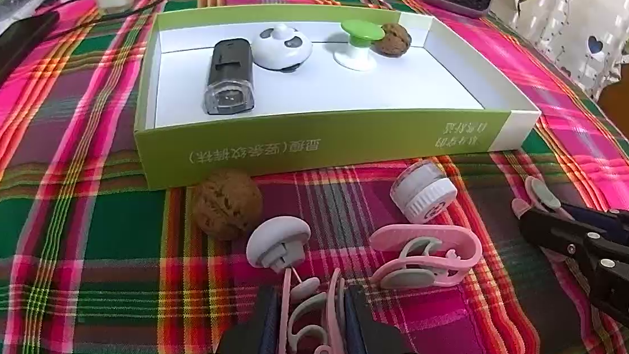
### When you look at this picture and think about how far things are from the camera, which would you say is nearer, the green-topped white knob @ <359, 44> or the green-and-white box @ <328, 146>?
green-and-white box

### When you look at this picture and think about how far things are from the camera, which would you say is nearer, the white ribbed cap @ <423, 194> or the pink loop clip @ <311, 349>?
pink loop clip

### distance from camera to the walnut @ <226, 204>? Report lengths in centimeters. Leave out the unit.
12.8

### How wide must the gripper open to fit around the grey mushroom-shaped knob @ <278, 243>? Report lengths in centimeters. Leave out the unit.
2.1

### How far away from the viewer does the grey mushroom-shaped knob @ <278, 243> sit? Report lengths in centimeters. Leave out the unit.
12.5

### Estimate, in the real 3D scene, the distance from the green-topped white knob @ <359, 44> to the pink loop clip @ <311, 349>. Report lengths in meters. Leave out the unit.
0.208

